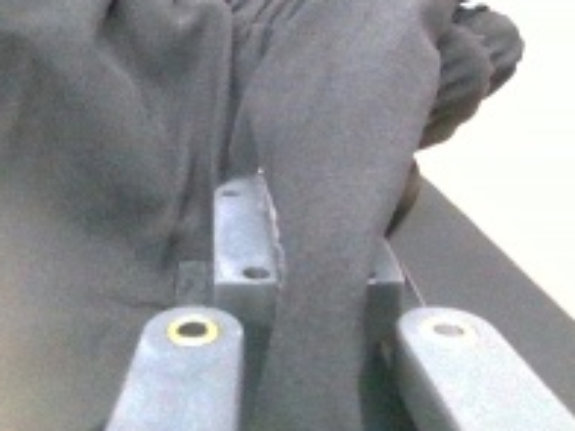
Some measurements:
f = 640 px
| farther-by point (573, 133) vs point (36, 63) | 24.6 centimeters. |
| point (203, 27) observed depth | 15.6 centimeters. |
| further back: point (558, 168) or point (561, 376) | Point (558, 168). |
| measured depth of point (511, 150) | 37.5 centimeters. |
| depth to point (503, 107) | 40.4 centimeters. |
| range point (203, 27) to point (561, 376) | 11.8 centimeters. |
